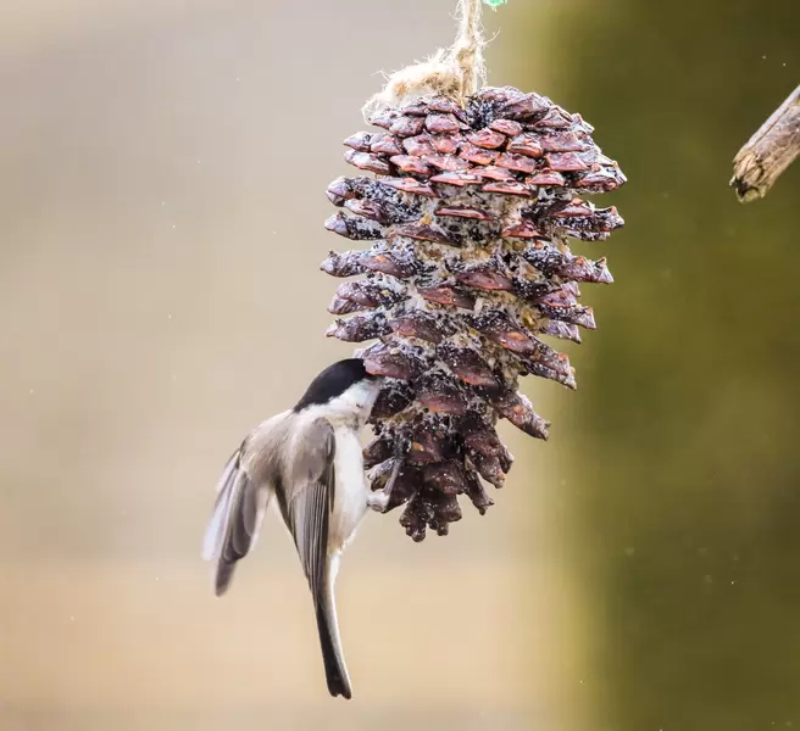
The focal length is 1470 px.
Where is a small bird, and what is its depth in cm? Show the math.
Location: (304, 492)
Opposite edges: (326, 368), (328, 690)
Apparent size = √((328 - 326)² + (690 - 368)²) = 322 px
Real size ≈ 11.6 cm
Distance from the camera = focal length × real size / apparent size = 1470 × 11.6 / 322 = 53.0 cm
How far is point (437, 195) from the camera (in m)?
0.437
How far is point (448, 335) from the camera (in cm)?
44.1
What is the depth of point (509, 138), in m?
0.438
